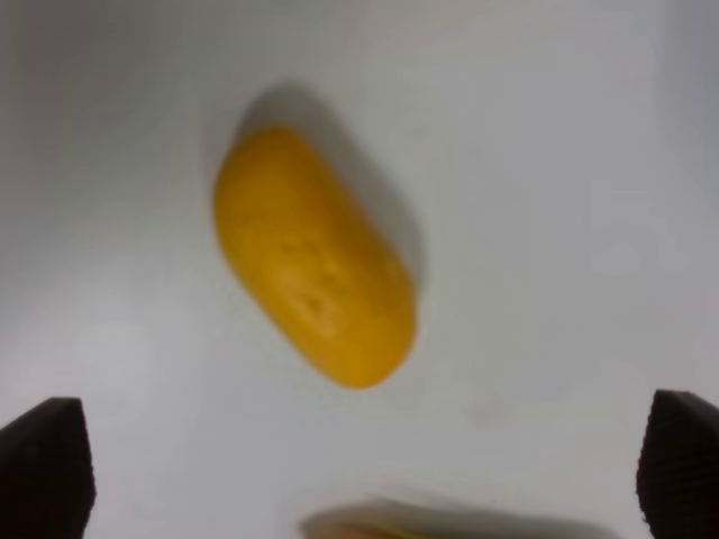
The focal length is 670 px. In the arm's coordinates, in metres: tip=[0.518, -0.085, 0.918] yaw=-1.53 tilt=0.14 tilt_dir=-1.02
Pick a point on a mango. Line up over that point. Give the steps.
Mango: at (303, 247)
Spot straight below the gripper: (323, 243)
Error right in the picture ≈ -0.007 m
Error up in the picture ≈ -0.001 m
Picture right, in the arm's axes = (cos(yaw), sin(yaw)) = (cos(-1.53), sin(-1.53)) = (0.041, -0.999)
Picture up, in the arm's axes = (-sin(yaw), cos(yaw)) = (0.999, 0.041)
Move = error right × picture right + error up × picture up = -0.007 × (0.041, -0.999) + (-0.001) × (0.999, 0.041) = (-0.001, 0.007) m
New position = tip + move = (0.518, -0.085) + (-0.001, 0.007) = (0.517, -0.078) m
Length of the move = √((-0.001)² + 0.007²) = 0.007 m
Lined up before the move (within 0.02 m)? 0.007 < 0.02, so yes
